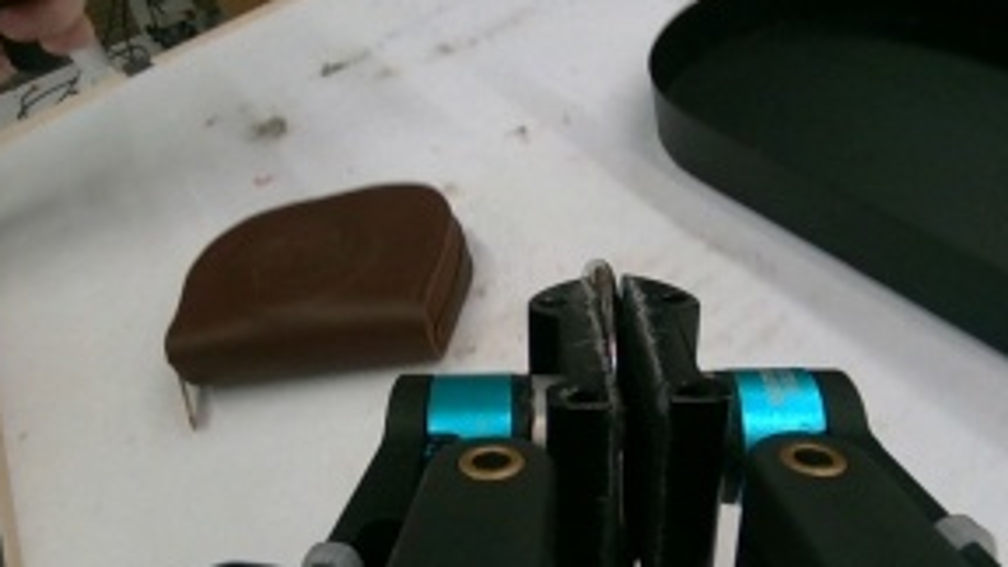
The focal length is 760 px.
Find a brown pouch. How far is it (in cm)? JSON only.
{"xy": [327, 288], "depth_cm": 27.0}
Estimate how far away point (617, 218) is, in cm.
30.7
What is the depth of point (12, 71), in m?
0.36
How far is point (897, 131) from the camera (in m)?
0.31
